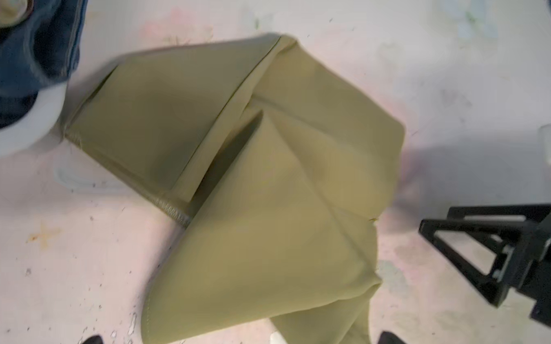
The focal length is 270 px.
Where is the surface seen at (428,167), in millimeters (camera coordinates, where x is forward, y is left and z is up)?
(397, -200, 4)

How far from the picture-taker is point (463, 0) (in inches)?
20.80

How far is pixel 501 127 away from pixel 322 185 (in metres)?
0.347

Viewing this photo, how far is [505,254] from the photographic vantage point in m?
0.240

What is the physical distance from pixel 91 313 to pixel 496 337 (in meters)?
0.460

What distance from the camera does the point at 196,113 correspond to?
10.83 inches

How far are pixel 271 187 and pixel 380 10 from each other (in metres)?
0.339

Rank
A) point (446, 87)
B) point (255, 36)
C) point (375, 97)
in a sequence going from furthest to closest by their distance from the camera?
point (446, 87)
point (375, 97)
point (255, 36)

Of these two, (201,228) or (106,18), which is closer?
(201,228)

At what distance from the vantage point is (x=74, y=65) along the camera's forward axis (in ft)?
0.495

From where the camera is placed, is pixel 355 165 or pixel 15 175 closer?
pixel 15 175

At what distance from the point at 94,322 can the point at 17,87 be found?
0.181 meters

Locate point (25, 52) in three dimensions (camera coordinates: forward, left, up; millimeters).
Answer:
(129, 130, 58)

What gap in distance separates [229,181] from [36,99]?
15.4 centimetres

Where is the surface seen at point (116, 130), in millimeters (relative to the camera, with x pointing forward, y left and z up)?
(247, 153, 37)

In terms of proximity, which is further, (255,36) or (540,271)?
(255,36)

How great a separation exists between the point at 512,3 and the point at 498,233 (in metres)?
0.538

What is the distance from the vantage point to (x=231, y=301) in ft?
0.761

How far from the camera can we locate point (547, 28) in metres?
0.604

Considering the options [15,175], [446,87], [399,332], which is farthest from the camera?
[446,87]

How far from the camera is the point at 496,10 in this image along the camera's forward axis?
558 millimetres

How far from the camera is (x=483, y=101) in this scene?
47.5 cm

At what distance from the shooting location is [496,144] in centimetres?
46.0
